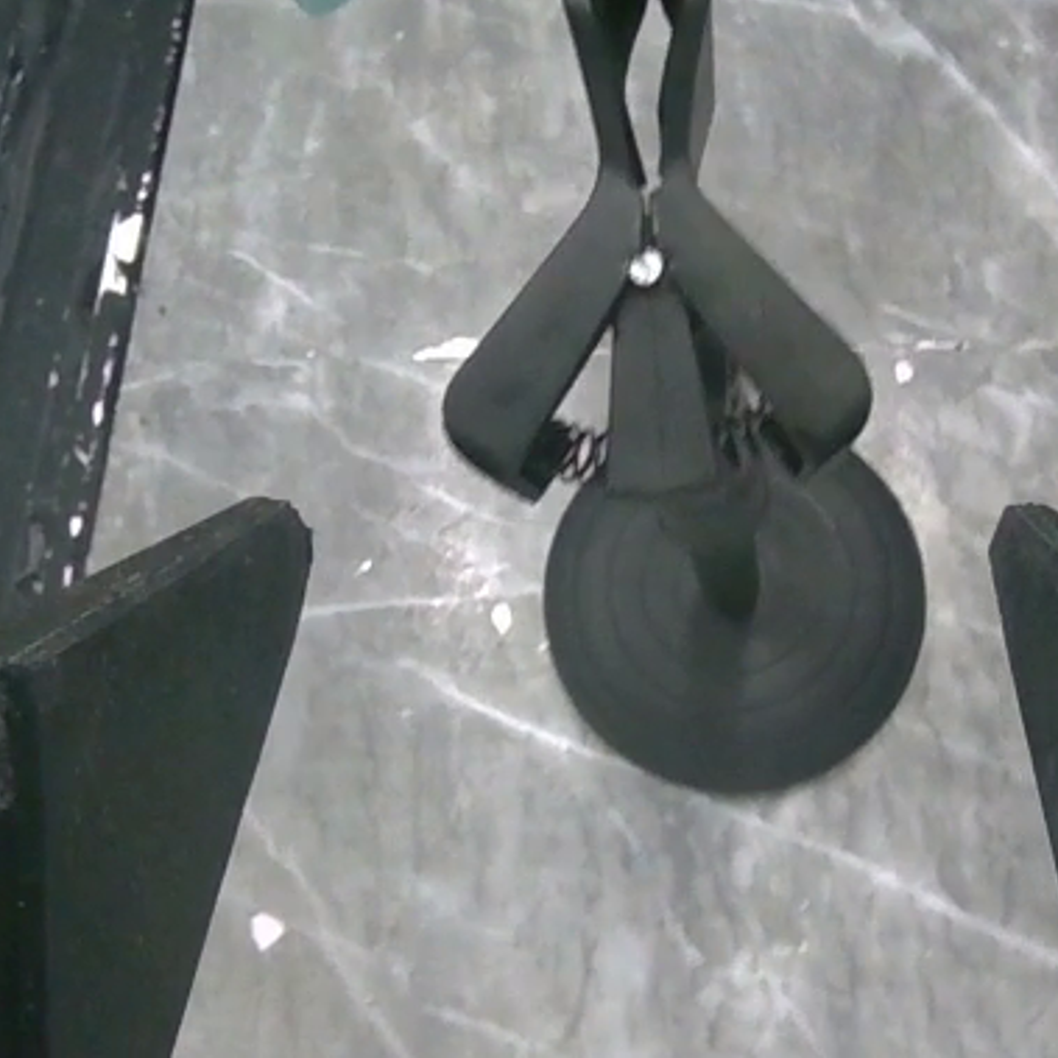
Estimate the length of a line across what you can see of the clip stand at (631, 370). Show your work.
Physical size ≈ 4.5 cm
Opposite edges: (450, 442), (806, 302)
Size in the image = √((806 − 450)² + (442 − 302)²) = 383 px
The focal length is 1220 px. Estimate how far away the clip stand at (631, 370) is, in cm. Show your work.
Distance from the camera = focal length × physical size ÷ size in the image = 1220 × 4.5 ÷ 383 = 14.3 cm
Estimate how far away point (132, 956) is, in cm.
10.8
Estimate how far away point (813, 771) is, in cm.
33.1
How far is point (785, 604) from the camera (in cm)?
34.6
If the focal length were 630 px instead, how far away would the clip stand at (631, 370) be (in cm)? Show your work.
Distance from the camera = focal length × physical size ÷ size in the image = 630 × 4.5 ÷ 383 = 7.4 cm
